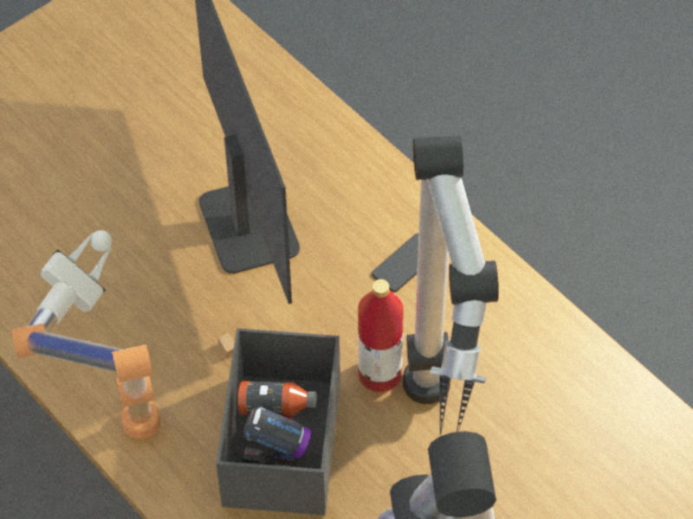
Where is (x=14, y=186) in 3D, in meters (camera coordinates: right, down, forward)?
(-0.713, -0.157, 4.169)

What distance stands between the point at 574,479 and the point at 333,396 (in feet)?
1.64

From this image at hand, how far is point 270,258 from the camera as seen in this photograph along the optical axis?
404.3 cm

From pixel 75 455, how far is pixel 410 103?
1.36m

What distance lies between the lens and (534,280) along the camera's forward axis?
401.7cm

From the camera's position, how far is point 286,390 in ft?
12.02

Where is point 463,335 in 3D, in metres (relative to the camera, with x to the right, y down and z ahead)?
(0.200, 0.130, 3.338)

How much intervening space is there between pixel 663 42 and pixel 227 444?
87.37 inches

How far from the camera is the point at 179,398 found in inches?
152.02

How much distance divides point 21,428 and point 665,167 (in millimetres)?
1804

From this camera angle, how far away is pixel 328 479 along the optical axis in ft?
12.23

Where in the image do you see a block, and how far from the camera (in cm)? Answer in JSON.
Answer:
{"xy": [226, 345], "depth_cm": 390.0}

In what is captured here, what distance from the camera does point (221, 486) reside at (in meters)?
3.65

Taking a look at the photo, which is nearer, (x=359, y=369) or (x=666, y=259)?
(x=359, y=369)

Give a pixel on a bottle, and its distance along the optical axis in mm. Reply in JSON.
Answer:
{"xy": [275, 397], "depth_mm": 3662}

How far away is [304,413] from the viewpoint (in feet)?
12.59

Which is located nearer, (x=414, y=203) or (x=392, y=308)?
(x=392, y=308)

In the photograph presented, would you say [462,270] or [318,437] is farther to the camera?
[318,437]

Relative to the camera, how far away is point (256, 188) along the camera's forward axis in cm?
381.4
